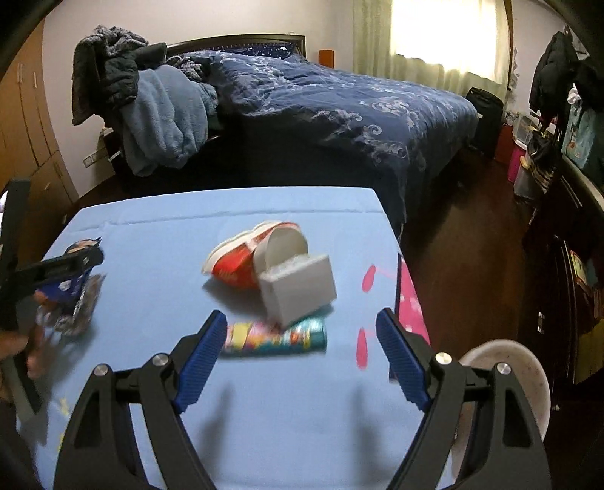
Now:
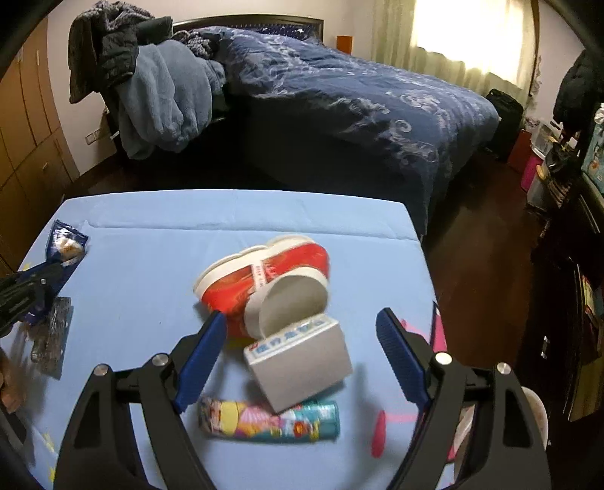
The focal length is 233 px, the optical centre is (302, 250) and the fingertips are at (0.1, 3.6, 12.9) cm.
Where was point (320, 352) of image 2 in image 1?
[312, 277]
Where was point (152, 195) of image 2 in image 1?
[165, 197]
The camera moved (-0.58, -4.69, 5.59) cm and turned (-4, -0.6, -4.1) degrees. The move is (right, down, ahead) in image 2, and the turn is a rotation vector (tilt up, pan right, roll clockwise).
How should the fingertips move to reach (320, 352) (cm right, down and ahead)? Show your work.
Match in image 1: (312, 277)
Lens distortion: too large to triangulate
Depth ~ 10.1 cm
Right of the camera ~ 0.8 cm
Down from the camera ~ 4.8 cm
From the fingertips = (right, down, depth) - fingertips = (0.8, 4.8, 10.1) - (0.1, 3.6, 12.9) = (0.7, 1.2, -2.8) cm
Between the fingers? maybe
